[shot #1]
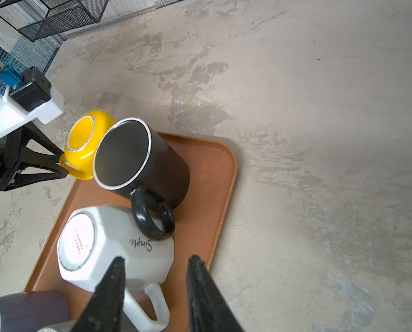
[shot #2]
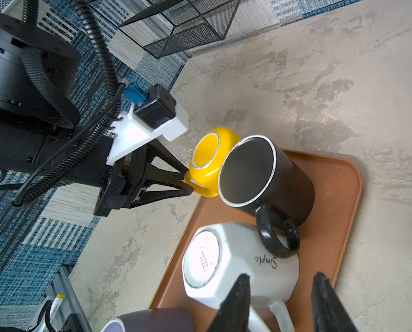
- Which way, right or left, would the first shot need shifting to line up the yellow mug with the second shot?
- right
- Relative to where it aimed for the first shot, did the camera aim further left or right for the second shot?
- left
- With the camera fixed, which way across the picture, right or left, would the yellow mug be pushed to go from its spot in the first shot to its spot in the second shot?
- right
